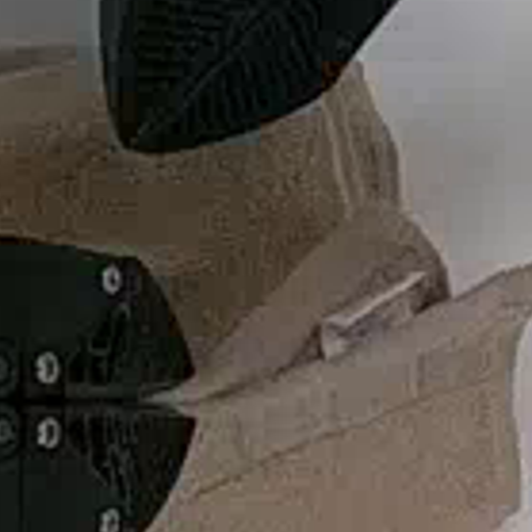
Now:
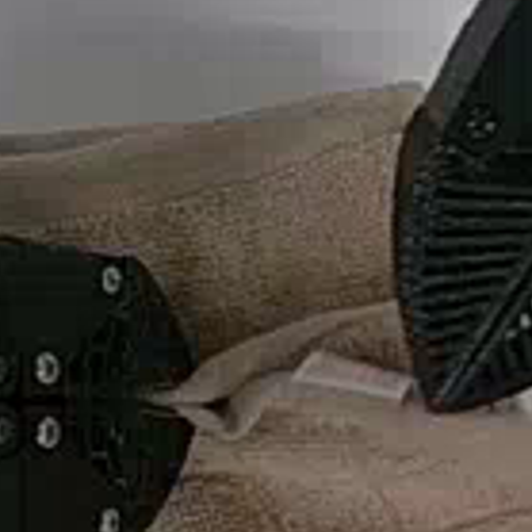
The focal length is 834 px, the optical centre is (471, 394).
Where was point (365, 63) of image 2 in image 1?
out of view
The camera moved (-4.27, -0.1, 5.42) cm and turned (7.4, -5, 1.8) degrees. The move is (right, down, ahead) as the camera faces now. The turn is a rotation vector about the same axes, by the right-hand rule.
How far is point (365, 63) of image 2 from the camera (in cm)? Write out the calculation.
In image 1: out of view, so can't triangulate
Depth by eye ≈ 27.1 cm
